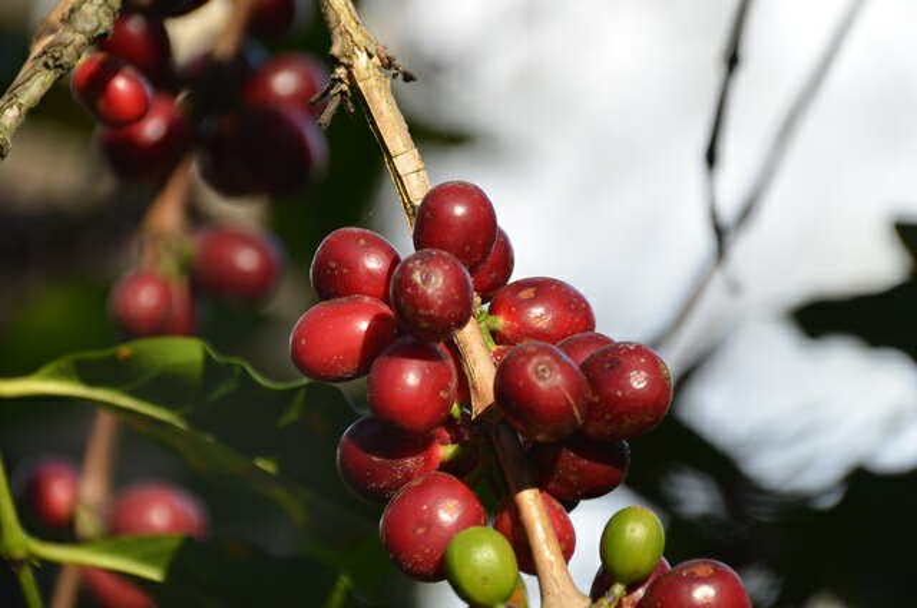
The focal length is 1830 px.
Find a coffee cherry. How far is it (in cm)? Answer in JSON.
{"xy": [341, 337], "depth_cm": 26.2}
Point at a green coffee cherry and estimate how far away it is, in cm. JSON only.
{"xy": [632, 544], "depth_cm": 25.0}
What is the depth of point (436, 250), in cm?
25.0
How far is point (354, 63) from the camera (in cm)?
26.1
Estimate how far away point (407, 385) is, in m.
0.25
